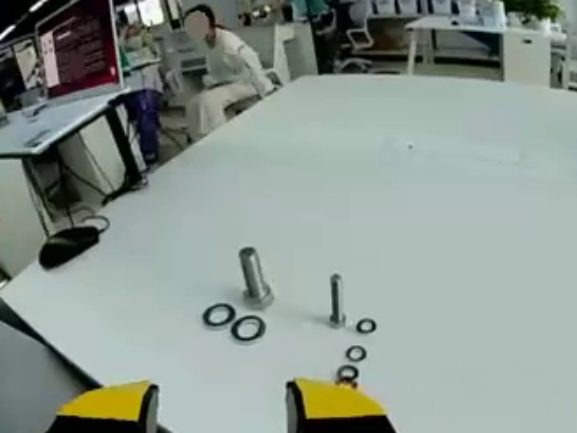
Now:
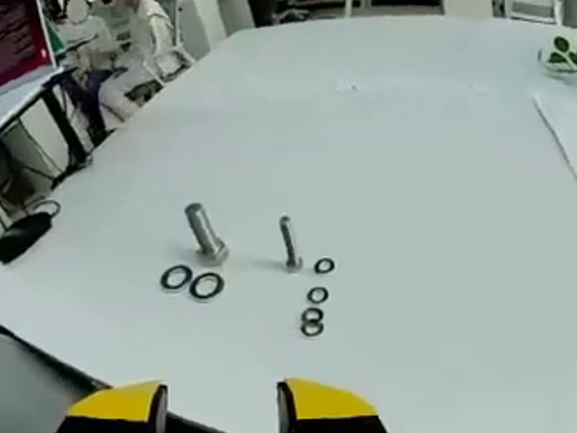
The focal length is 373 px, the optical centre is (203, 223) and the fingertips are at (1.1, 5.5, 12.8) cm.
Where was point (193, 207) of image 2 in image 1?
[247, 251]
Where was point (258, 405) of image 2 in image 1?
out of view
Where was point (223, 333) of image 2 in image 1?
[259, 379]
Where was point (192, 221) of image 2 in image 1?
[244, 264]
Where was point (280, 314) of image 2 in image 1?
[316, 367]
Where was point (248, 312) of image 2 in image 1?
[285, 361]
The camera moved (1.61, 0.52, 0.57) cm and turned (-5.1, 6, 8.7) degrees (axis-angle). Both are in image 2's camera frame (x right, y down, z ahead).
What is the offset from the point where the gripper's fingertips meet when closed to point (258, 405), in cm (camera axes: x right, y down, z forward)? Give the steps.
Match in image 1: out of view, so can't triangulate
Depth: about 25.4 cm
Right of the camera: about 4.2 cm
Down from the camera: about 13.7 cm
Offset = (right, down, depth) - fingertips = (4.2, 13.7, 25.4) - (1.1, 5.5, 12.8) = (3.1, 8.2, 12.6) cm
Would closing now pinch that exact spot? no
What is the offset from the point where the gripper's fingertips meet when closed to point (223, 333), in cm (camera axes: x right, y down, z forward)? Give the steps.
Match in image 1: (259, 379)
Lens distortion: too large to triangulate
Depth: about 31.6 cm
Right of the camera: about 1.8 cm
Down from the camera: about 9.7 cm
Offset = (right, down, depth) - fingertips = (1.8, 9.7, 31.6) - (1.1, 5.5, 12.8) = (0.7, 4.2, 18.8) cm
Would closing now pinch that exact spot? no
